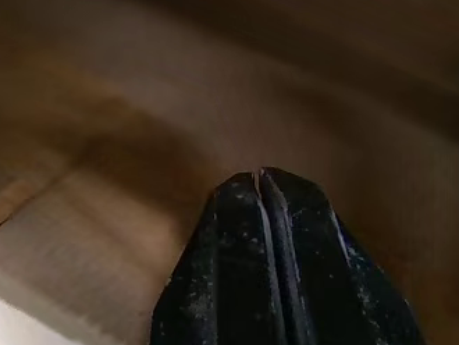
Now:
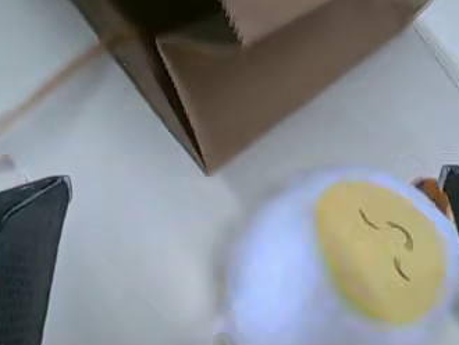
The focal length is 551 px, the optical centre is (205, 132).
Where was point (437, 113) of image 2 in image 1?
out of view
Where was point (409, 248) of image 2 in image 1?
out of view
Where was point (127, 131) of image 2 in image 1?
out of view
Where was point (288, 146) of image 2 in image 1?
out of view
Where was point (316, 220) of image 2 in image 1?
out of view
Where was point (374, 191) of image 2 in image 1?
out of view
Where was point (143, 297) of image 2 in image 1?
out of view
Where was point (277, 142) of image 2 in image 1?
out of view
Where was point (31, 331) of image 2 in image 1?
on the gripper
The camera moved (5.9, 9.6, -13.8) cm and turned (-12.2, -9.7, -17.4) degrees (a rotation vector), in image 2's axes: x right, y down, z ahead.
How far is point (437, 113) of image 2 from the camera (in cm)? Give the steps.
Match in image 1: out of view, so can't triangulate
Depth: about 26.4 cm
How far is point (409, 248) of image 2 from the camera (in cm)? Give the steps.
Match in image 1: out of view, so can't triangulate
Depth: about 16.6 cm
